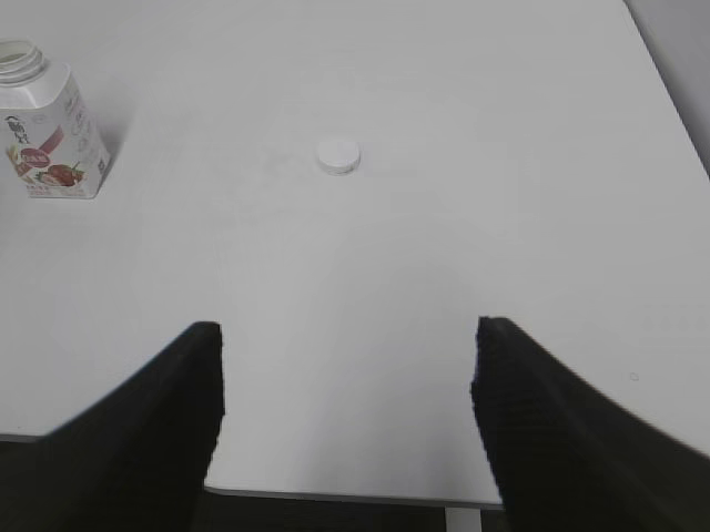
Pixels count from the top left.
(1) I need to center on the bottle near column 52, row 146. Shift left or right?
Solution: Left.
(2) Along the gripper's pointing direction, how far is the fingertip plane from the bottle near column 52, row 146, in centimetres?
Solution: 31.2cm.
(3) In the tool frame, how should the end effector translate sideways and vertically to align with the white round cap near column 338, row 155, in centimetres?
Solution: Left: 0.5cm; down: 5.4cm.
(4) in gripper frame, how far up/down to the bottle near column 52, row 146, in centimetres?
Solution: Down: 2.9cm.
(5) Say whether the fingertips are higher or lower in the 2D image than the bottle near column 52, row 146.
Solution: Lower.
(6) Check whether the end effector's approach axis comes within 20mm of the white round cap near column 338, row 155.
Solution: No.
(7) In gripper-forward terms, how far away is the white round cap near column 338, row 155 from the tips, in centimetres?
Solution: 37.6cm.
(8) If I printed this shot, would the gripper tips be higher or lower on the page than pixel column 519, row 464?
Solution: Higher.
